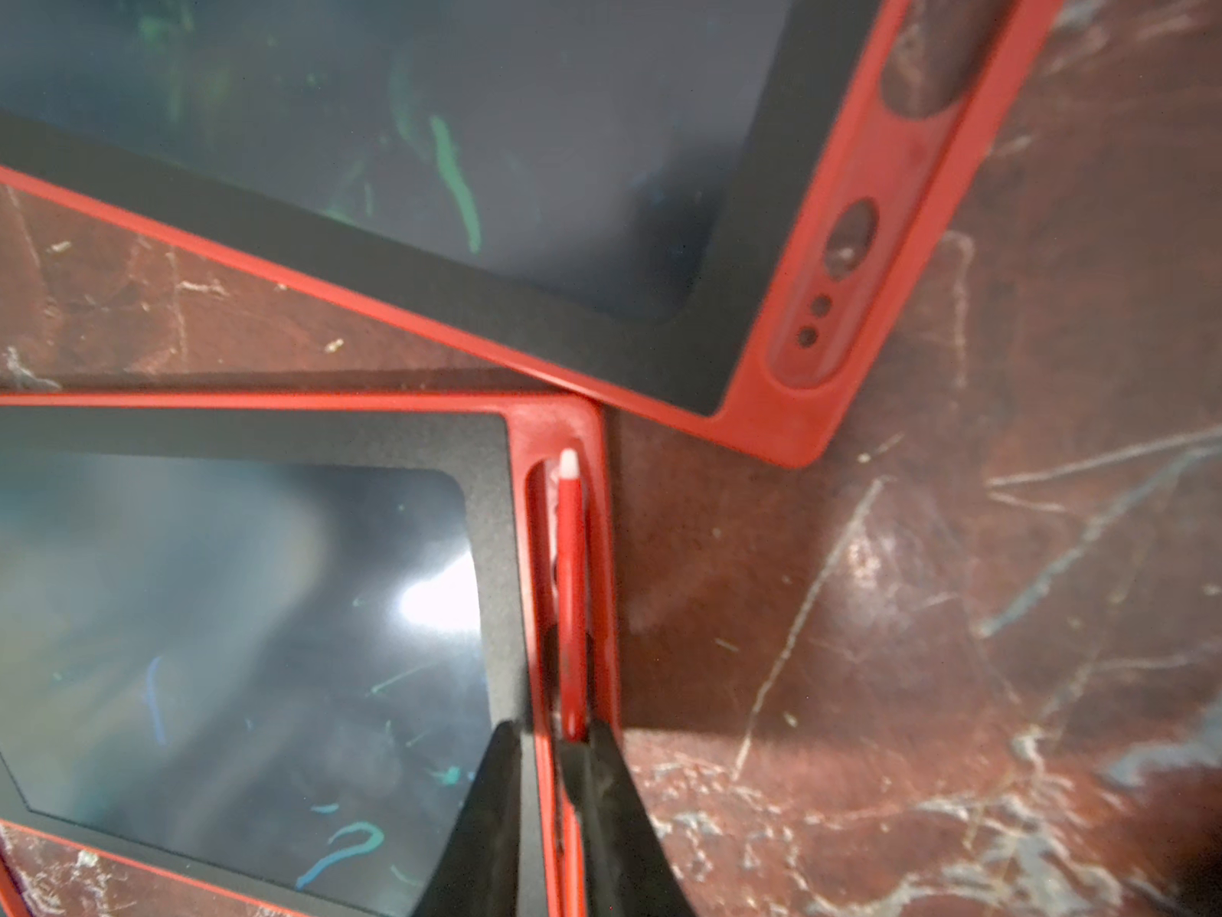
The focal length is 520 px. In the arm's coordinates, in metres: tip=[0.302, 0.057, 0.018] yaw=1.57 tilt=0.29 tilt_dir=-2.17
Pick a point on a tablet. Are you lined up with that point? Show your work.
Tablet: pixel (645, 196)
Going straight down, the gripper lands at: (557, 724)
Offset right in the image ≈ 0.012 m
Offset up in the image ≈ 0.086 m
Image right, in the arm's axes = (cos(yaw), sin(yaw)) = (cos(1.57), sin(1.57)) = (0.001, 1.000)
Image up, in the arm's axes = (-sin(yaw), cos(yaw)) = (-1.000, 0.001)
Move = offset right × image right + offset up × image up = 0.012 × (0.001, 1.000) + 0.086 × (-1.000, 0.001) = (-0.086, 0.012) m
Target = tip + move = (0.302, 0.057) + (-0.086, 0.012) = (0.216, 0.069) m
Distance to move = √((-0.086)² + 0.012²) = 0.087 m
Lined up (within 0.02 m)? 0.087 ≥ 0.02, so no
